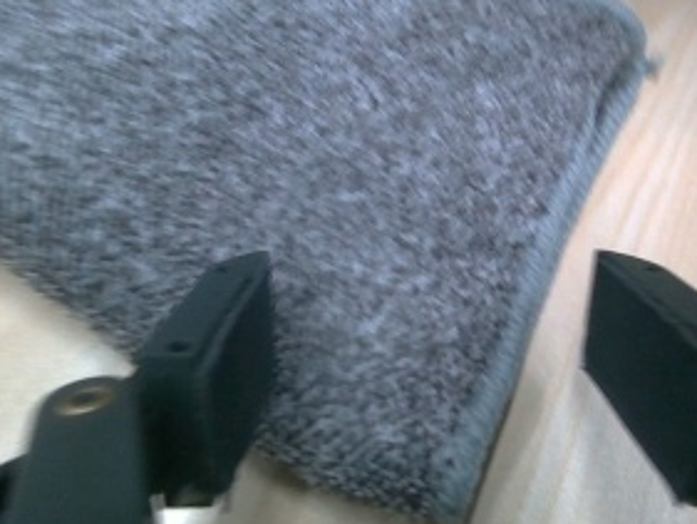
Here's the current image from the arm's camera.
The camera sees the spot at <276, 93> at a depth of one hundred twenty-six millimetres.
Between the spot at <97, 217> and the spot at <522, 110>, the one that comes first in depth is the spot at <97, 217>.
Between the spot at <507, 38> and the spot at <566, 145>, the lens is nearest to the spot at <566, 145>.
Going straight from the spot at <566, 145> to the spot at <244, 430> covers ninety-eight millimetres.
